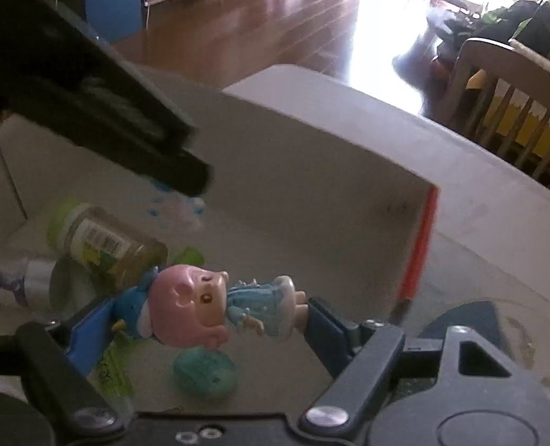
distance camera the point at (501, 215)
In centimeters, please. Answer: Approximately 39.5 cm.
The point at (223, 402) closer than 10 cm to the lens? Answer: No.
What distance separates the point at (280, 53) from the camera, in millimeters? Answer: Approximately 2237 mm.
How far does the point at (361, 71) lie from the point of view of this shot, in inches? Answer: Approximately 88.4 in.
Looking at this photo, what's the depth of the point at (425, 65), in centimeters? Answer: Approximately 248.5 cm.
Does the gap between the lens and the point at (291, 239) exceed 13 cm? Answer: Yes.
